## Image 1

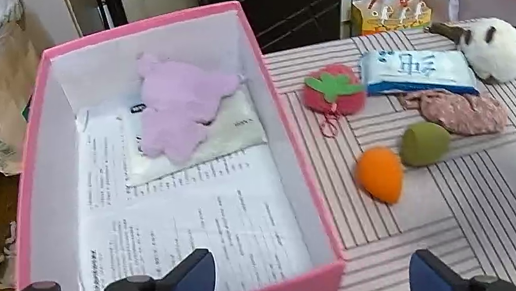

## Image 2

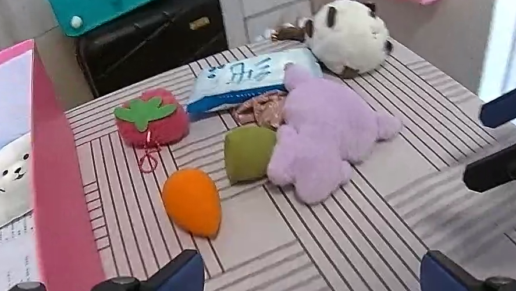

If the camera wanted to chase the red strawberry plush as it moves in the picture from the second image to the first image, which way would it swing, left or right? right
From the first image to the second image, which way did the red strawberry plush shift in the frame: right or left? left
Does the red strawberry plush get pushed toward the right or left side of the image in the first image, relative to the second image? right
